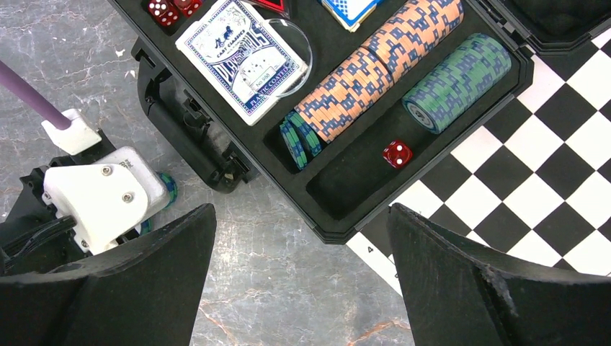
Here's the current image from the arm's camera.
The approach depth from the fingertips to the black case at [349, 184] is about 0.08 meters.
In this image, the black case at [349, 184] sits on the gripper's right.
